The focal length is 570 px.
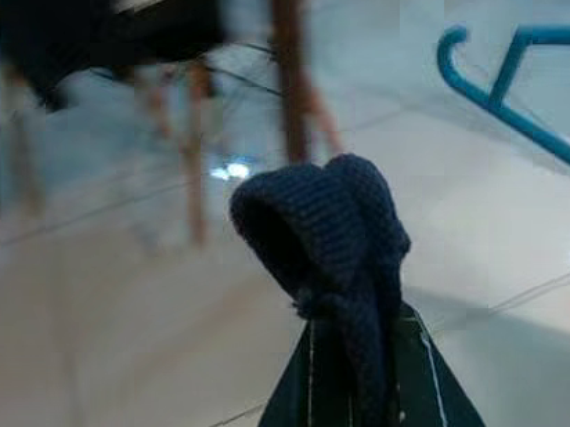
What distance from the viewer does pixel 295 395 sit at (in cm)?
7.5

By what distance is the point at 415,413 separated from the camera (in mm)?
69

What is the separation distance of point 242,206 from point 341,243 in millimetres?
18

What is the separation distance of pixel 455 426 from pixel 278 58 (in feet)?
2.631

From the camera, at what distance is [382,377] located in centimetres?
7.4

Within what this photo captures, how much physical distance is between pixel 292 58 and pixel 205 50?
0.457 ft

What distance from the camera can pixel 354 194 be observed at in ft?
0.259

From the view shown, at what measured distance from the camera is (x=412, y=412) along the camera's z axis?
2.73 inches

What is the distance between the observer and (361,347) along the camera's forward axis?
0.074 m

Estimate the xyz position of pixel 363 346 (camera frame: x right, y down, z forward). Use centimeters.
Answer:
(1.0, 1.8, 7.5)

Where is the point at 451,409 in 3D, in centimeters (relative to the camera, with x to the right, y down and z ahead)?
(2.2, 2.5, 7.1)

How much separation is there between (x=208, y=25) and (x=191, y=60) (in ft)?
0.239

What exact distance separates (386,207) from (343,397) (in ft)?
0.089

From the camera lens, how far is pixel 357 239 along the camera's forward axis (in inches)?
3.04

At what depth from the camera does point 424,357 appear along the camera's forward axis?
7.6cm

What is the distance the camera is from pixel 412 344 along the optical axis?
77 millimetres

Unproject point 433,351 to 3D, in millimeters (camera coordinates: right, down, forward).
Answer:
(21, 20, 79)
